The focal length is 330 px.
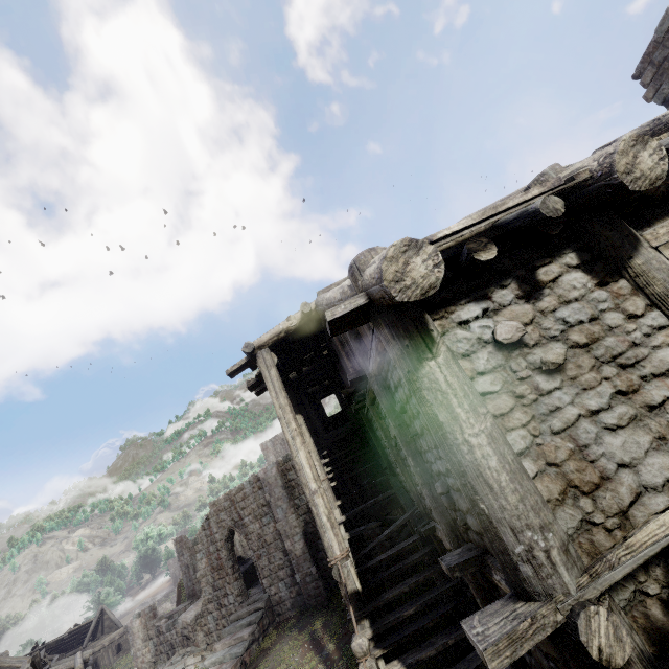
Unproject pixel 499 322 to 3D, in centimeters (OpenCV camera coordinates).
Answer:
(171, -12, 347)

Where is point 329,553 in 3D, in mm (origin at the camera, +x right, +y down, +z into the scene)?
(-98, 4544, 6941)

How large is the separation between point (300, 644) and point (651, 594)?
1767cm

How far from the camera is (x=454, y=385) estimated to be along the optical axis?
304 cm

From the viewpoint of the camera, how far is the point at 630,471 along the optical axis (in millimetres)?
2762

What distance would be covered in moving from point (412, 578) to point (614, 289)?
6.51 metres

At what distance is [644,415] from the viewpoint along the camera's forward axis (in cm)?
296

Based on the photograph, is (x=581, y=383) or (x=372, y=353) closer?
(x=581, y=383)

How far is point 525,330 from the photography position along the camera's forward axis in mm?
3268

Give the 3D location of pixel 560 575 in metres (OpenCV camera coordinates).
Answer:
(1.62, 1.72, 2.39)

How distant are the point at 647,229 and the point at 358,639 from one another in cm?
706

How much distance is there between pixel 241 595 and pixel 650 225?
24.5m

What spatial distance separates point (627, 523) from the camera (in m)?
2.60

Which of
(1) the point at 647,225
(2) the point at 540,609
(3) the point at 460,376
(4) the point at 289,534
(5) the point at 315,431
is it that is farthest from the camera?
(4) the point at 289,534

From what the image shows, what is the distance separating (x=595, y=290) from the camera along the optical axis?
354cm

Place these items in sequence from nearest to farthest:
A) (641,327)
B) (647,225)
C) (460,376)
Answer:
(460,376), (641,327), (647,225)

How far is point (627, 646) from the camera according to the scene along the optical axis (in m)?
2.11

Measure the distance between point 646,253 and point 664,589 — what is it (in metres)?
3.02

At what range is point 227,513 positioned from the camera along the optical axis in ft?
67.9

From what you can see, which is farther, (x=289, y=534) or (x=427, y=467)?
(x=289, y=534)

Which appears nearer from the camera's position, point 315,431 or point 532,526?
point 532,526

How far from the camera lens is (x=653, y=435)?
288cm

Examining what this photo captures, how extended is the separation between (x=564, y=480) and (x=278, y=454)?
142ft
